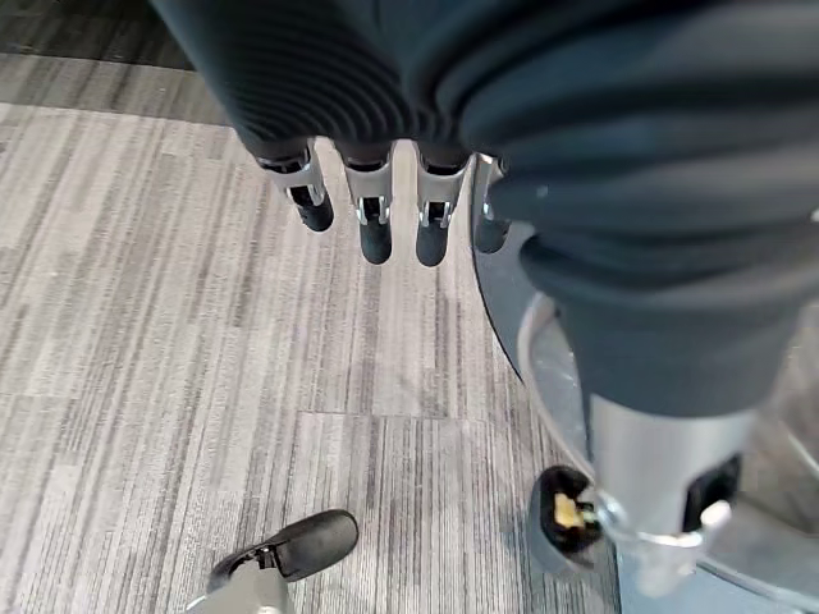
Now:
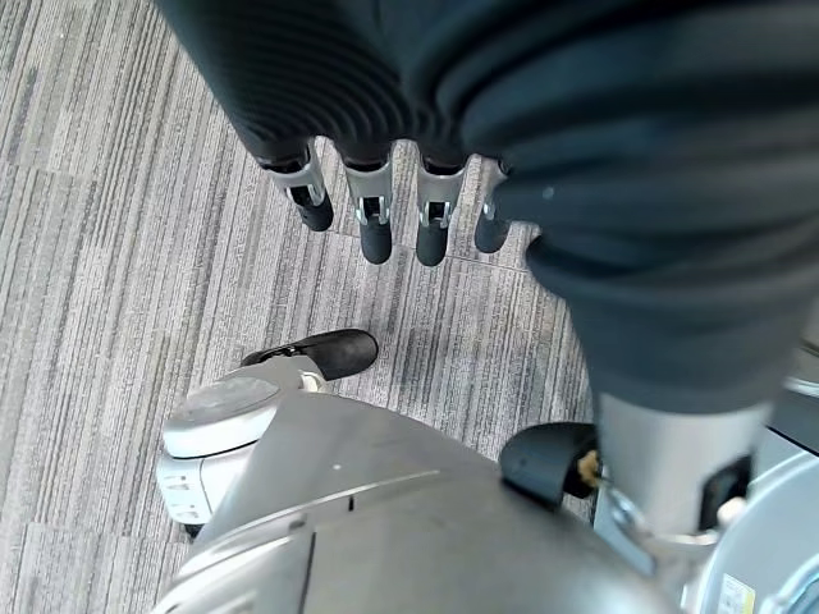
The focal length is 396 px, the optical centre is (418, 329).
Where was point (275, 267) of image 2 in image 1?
[248, 457]
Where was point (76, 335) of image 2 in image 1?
[37, 566]
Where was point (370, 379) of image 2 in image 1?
[354, 565]
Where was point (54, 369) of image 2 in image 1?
[10, 608]
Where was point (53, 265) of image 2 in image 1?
[20, 490]
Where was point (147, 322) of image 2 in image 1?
[113, 539]
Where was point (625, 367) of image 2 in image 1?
on the gripper
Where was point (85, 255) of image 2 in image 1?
[53, 475]
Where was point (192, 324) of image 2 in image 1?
[160, 533]
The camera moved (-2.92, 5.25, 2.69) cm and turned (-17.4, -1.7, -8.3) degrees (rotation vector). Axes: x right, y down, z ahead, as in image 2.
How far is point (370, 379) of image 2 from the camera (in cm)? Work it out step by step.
Match in image 1: (354, 565)
Lens distortion: small
With the camera's turn undone = (354, 565) rotated by (17.4, 1.7, 8.3) degrees = (351, 414)
Disparity in y = 414 - 379 = 35 px
Pixels from centre = 414 - 329 = 85 px
Depth = (focal length × move down - pixels from centre × move ahead) / disparity = (396 × 5.25 - 85 × 2.69) / 35 = (2079 - 228.65) / 35 = 1850.35 / 35 = 52.9 cm
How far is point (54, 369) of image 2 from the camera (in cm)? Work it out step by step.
Match in image 1: (10, 608)
Lens distortion: too large to triangulate
Depth by eye ≈ 48.8 cm
